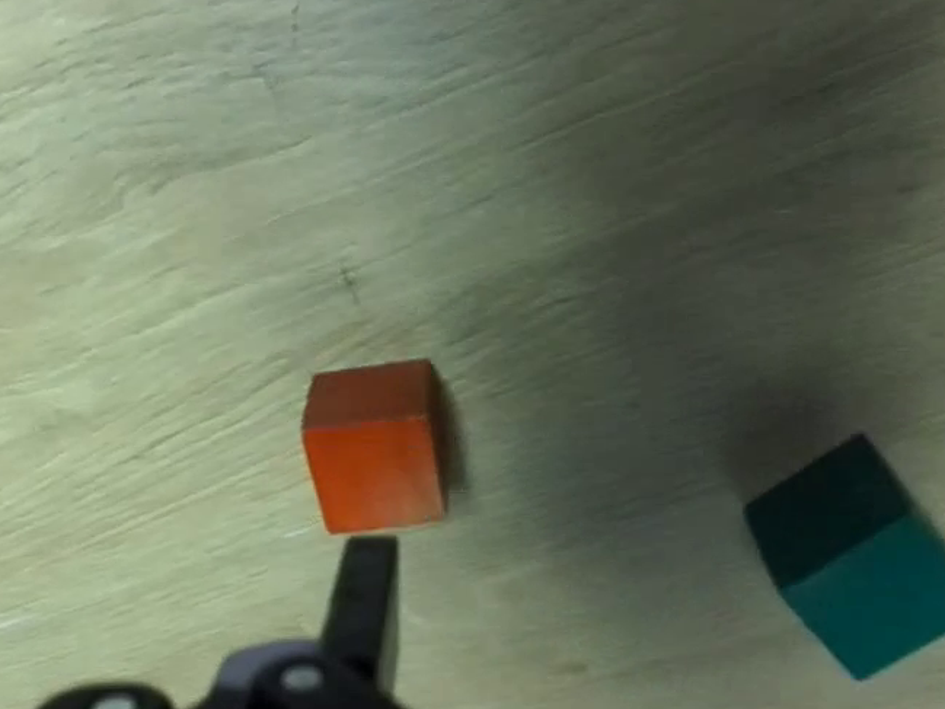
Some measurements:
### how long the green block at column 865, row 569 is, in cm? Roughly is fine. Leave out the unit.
7

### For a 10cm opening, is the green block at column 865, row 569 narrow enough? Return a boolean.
true

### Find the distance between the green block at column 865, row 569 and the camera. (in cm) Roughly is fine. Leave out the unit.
33

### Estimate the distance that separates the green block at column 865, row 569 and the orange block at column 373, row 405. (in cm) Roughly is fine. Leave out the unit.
16

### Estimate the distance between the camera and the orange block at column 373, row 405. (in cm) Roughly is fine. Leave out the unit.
32

